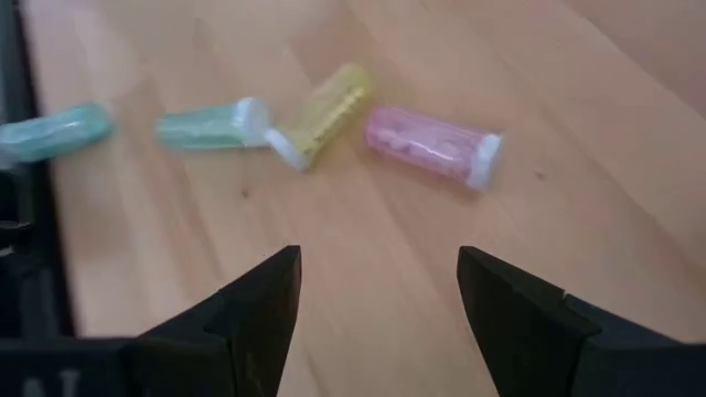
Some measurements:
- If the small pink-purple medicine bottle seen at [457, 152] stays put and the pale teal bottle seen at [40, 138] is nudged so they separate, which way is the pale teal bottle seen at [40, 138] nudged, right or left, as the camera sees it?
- left
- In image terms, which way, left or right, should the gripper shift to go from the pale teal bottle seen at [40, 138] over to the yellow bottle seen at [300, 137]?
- right
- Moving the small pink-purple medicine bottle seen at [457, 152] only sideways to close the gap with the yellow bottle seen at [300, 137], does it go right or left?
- left
